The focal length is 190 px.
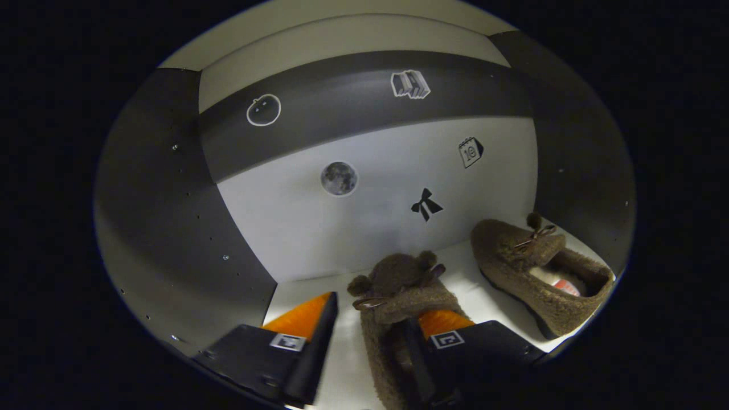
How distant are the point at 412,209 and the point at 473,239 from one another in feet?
0.323

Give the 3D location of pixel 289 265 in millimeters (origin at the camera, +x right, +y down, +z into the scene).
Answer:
(-113, 97, 245)

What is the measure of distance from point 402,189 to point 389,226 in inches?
2.17

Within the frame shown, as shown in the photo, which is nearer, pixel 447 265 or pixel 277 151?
pixel 277 151

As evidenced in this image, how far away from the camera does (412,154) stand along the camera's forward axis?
0.621ft

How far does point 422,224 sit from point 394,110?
0.530ft

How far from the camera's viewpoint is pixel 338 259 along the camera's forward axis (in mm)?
245

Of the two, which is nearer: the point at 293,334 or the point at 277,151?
the point at 293,334

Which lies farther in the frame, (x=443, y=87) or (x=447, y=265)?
(x=447, y=265)

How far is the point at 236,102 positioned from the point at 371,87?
16.2 cm

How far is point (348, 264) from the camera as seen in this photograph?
249 millimetres

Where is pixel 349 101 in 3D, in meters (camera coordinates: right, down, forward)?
(-0.016, -0.127, 0.160)

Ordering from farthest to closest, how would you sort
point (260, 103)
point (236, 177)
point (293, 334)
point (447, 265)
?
point (447, 265) > point (236, 177) > point (260, 103) > point (293, 334)

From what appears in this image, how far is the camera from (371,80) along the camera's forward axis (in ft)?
0.492

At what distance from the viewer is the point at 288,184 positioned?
0.194 m

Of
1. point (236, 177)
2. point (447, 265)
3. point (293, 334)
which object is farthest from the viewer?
point (447, 265)

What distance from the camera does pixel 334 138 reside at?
0.577 ft

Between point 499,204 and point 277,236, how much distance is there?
330mm

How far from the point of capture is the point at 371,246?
238 millimetres

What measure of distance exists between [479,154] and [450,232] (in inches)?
5.14

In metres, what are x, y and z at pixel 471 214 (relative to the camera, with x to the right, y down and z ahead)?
(0.155, 0.010, 0.232)

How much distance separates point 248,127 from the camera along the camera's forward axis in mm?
159

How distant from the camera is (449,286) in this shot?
0.196m
